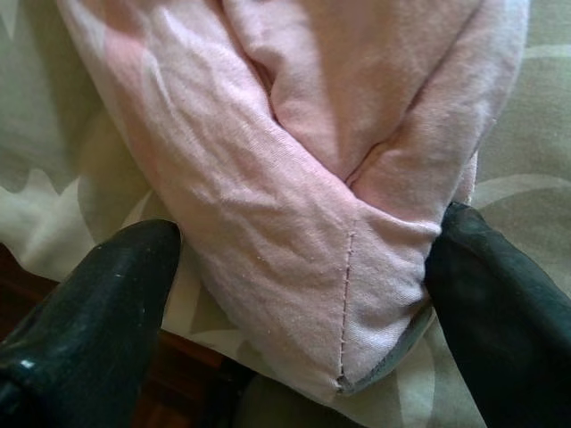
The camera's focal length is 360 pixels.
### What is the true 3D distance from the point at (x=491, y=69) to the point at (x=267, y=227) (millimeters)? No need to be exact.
54

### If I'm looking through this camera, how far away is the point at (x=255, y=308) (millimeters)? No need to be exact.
83

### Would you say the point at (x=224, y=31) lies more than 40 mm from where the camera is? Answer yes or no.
Yes.

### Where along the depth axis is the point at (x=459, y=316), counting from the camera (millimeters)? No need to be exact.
76

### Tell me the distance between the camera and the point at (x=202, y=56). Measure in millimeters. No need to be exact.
75

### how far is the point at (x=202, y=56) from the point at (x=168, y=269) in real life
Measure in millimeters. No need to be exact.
50

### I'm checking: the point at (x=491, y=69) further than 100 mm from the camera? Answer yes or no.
No.

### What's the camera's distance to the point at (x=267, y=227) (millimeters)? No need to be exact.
76

